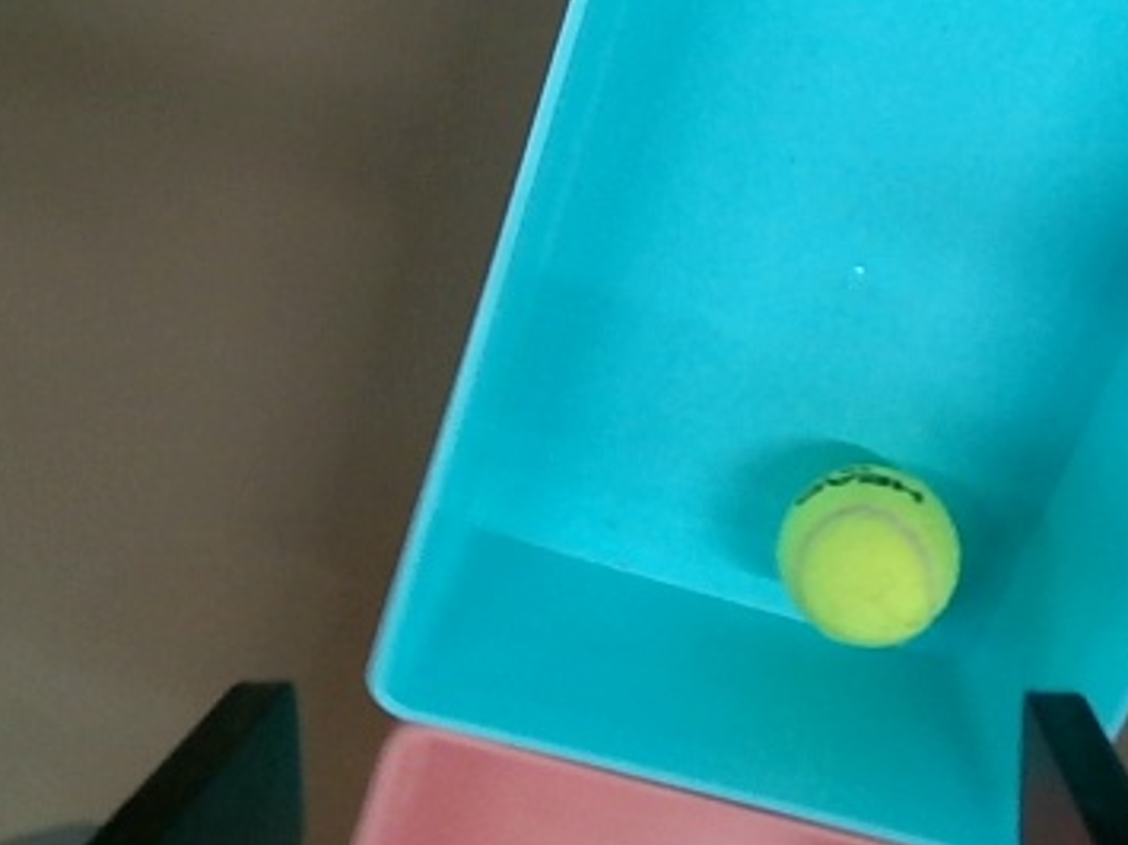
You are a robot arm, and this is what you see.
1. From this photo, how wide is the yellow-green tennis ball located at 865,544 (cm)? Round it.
6 centimetres
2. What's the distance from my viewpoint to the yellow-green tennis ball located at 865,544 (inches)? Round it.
17 inches
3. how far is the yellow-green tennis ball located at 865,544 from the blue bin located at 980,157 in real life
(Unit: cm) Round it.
14 centimetres
